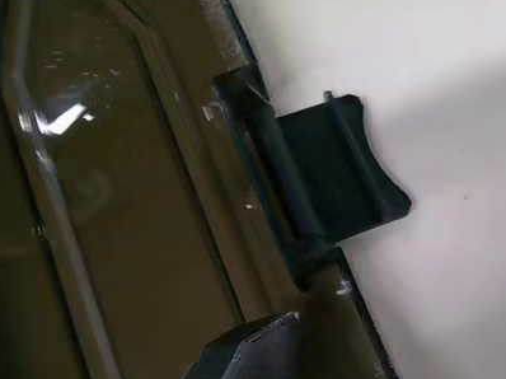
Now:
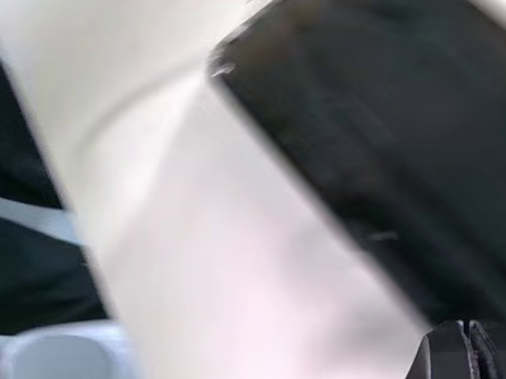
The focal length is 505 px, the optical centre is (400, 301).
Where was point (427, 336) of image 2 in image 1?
on the gripper
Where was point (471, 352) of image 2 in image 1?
on the gripper
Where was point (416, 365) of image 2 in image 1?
on the gripper
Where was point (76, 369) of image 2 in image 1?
out of view
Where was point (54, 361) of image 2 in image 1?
out of view
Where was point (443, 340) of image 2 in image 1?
on the gripper
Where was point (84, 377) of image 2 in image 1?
out of view
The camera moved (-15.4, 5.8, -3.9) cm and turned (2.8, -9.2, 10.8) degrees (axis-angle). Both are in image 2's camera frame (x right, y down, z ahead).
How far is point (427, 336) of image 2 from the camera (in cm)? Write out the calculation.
Same point in image 1: it moves with the camera, so can't triangulate
Depth ≈ 8.2 cm
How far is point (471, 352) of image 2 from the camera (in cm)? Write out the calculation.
Same point in image 1: it moves with the camera, so can't triangulate
Depth ≈ 7.8 cm
